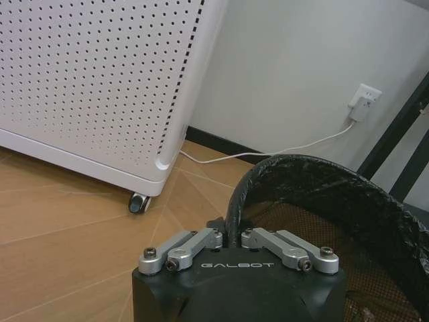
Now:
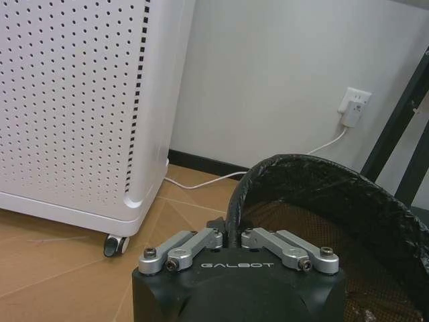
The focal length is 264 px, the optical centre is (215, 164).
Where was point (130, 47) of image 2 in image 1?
[186, 17]
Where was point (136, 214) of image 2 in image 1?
[163, 176]
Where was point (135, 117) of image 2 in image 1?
[178, 83]
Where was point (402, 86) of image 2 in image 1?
[411, 88]
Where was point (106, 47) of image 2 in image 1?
[163, 14]
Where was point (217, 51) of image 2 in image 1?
[243, 34]
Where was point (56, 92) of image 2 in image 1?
[108, 51]
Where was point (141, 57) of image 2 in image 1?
[194, 28]
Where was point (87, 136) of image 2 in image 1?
[130, 97]
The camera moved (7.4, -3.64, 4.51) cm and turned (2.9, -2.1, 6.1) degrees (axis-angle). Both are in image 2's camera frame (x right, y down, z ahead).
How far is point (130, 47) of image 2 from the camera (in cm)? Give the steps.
In image 1: (186, 17)
Lens distortion: small
Corrected for the turn = (186, 17) rotated by (-2.9, 2.1, -6.1) degrees = (182, 38)
Shift in x = 182 - 130 = 52 px
Pixels from centre = 182 - 215 = -33 px
Depth = (focal length · move right - pixels from centre · move ahead) / shift = (264 · 7.4 - (-33) · 4.51) / 52 = (1953.6 - (-148.83)) / 52 = 2102.43 / 52 = 40.4 cm
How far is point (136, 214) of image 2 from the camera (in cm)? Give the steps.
In image 1: (163, 176)
Lens distortion: small
Corrected for the turn = (163, 176) rotated by (-2.9, 2.1, -6.1) degrees = (175, 194)
Shift in x = 175 - 136 = 39 px
Pixels from centre = 175 - 215 = -40 px
Depth = (focal length · move right - pixels from centre · move ahead) / shift = (264 · 7.4 - (-40) · 4.51) / 39 = (1953.6 - (-180.4)) / 39 = 2134 / 39 = 54.7 cm
